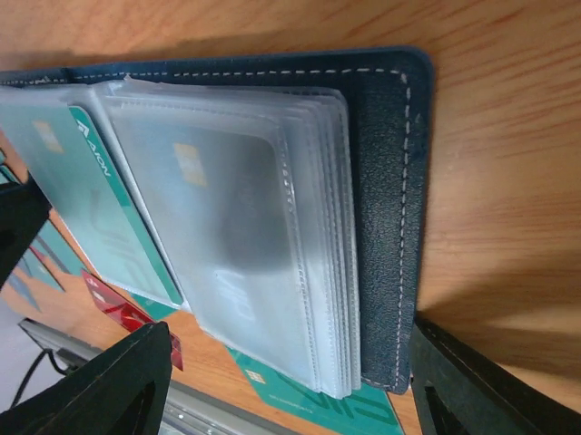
Projected onto the approach axis, the distance from the fingertips to the teal VIP card located at (366, 412) comes to 2.0 cm.
Relative to the gripper, the teal VIP card located at (366, 412) is on the right.
The sideways and vertical offset from the gripper's axis to the card holder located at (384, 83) is 1.6 cm right and 6.6 cm up.
